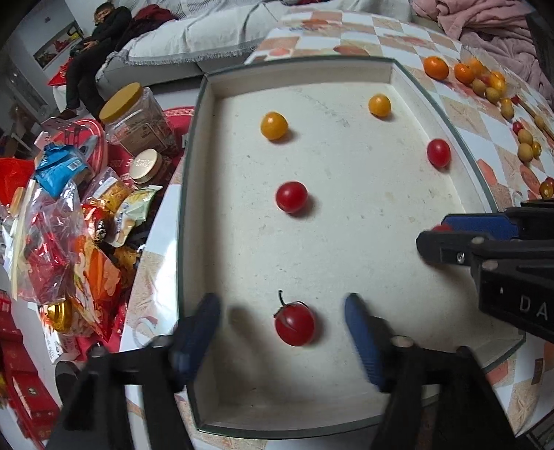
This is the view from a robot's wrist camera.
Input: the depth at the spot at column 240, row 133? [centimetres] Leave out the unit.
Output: 18.6
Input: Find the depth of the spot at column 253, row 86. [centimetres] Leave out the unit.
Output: 20.8
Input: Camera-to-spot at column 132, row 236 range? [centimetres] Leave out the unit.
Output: 29.4
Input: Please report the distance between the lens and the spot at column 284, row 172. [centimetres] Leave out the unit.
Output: 16.2
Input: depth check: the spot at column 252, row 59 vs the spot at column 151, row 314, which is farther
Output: spot at column 252, row 59
